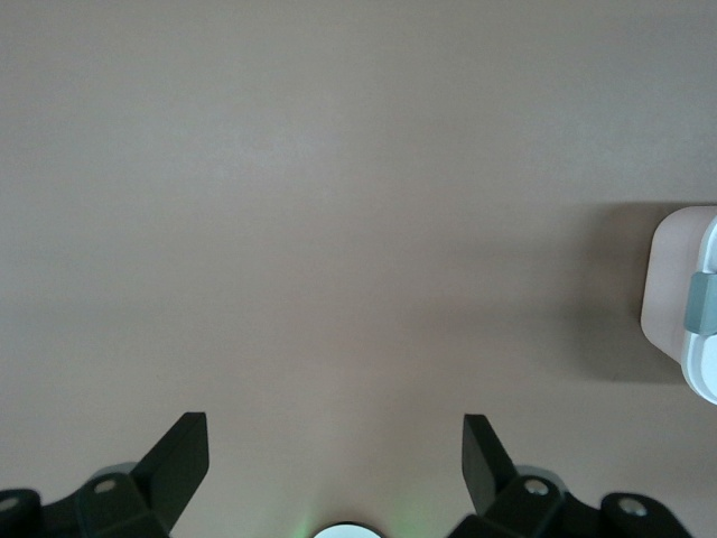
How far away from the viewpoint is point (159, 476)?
117mm

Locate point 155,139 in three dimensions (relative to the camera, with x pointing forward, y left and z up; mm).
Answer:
(602, 288, 187)

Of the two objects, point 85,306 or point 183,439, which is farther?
point 85,306

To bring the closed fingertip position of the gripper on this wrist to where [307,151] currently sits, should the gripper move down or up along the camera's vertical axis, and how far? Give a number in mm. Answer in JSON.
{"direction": "up", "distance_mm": 229}

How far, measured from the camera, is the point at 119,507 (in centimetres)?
9.8

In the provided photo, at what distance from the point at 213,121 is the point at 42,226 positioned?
0.305 meters

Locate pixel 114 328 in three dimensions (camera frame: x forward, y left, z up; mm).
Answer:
(658, 377, -84)

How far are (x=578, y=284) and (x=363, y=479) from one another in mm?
439

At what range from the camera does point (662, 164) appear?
571mm

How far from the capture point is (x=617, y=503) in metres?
0.097

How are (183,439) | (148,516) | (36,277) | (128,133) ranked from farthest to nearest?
(36,277)
(128,133)
(183,439)
(148,516)

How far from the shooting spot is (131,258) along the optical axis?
636 millimetres

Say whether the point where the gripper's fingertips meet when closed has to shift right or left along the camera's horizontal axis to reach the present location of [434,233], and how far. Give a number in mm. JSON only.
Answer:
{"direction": "right", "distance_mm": 111}

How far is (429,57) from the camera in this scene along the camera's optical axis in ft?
1.847

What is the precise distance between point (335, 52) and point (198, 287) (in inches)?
14.95

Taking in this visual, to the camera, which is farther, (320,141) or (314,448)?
(314,448)

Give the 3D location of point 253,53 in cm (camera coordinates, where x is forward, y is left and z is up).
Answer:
(57.3, 14.4, 29.3)

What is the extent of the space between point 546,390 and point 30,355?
79.3 cm

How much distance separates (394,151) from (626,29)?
0.326m

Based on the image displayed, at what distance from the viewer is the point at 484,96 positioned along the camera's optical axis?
1.864ft

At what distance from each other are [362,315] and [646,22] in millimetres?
526

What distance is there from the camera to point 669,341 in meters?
0.521

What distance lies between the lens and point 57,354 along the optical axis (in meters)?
0.671

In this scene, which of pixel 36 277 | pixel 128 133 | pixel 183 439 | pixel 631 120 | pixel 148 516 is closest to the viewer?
pixel 148 516

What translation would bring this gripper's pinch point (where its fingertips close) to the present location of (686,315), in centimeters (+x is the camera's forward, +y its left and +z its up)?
(29.6, -35.7, 1.8)

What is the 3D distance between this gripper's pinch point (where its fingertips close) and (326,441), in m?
0.548
